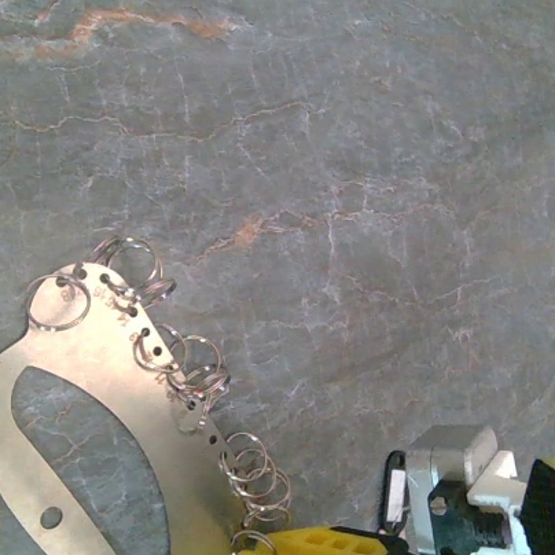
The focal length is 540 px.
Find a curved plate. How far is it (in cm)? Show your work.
Pixel: (89, 355)
Opposite edges: (7, 502), (174, 398)
Apparent size = √((174 - 7)² + (502 - 398)²) = 197 px
Real size ≈ 7.5 cm
Depth = focal length × real size / apparent size = 540 × 7.5 / 197 = 20.6 cm
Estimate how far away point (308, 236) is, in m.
0.295
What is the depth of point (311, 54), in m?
0.304
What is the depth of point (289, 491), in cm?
27.6
